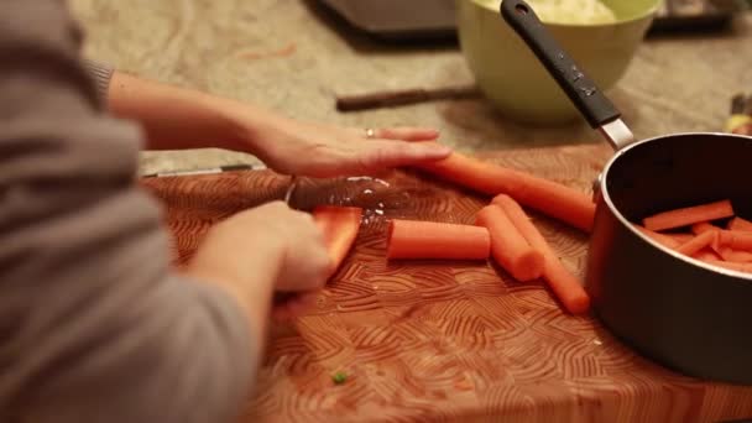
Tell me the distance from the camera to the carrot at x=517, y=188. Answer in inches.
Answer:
44.7 in
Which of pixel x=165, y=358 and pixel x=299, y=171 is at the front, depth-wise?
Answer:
pixel x=165, y=358
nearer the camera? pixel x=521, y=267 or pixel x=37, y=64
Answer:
pixel x=37, y=64
